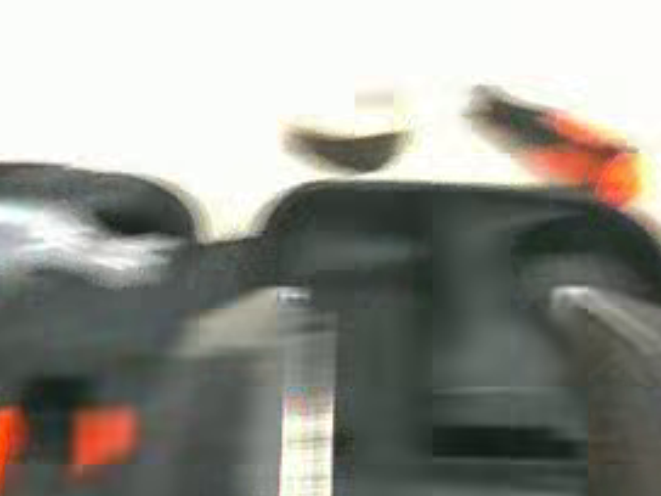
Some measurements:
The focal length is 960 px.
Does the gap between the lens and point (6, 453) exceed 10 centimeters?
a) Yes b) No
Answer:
a)
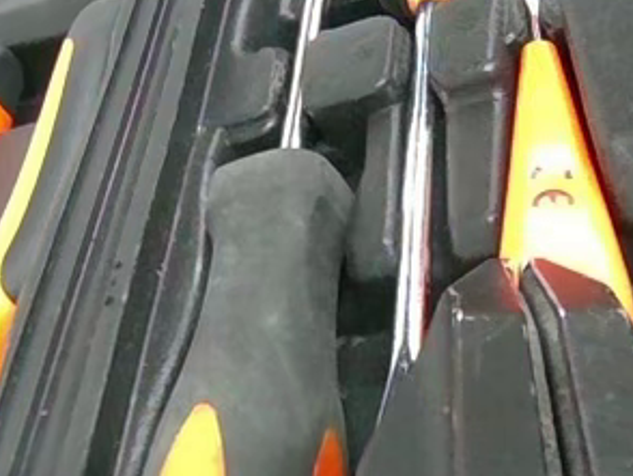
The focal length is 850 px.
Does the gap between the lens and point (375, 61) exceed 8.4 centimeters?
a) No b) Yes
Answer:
b)
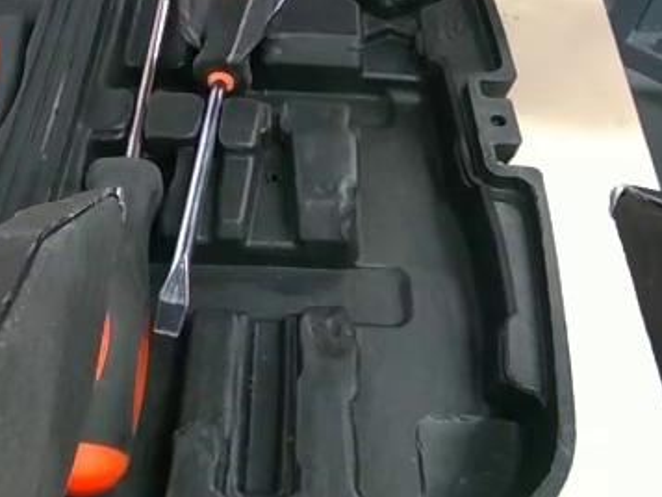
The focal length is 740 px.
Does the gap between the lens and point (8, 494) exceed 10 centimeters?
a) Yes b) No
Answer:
b)
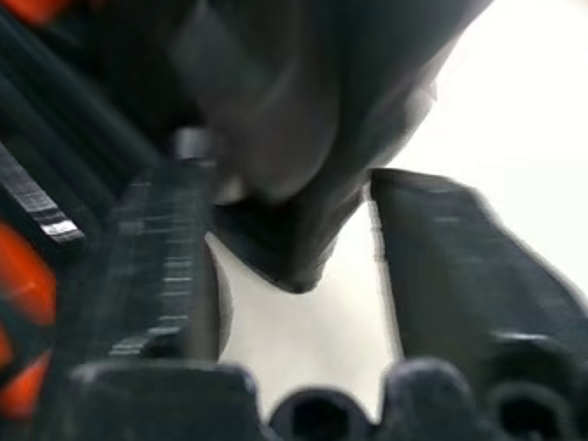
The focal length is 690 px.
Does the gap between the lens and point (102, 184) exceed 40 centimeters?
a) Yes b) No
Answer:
b)
